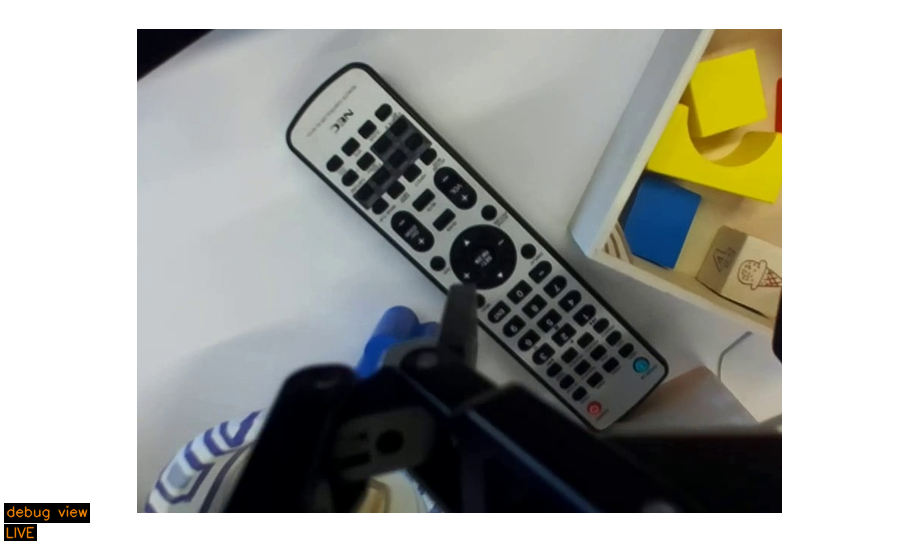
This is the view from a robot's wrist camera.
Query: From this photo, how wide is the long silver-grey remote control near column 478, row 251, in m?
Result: Roughly 0.047 m.
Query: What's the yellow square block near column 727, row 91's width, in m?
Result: Roughly 0.032 m.
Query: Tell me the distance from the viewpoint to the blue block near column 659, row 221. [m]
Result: Roughly 0.256 m.
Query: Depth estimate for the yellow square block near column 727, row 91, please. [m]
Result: Roughly 0.233 m.
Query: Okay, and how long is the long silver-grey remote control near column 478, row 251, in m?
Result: Roughly 0.199 m.
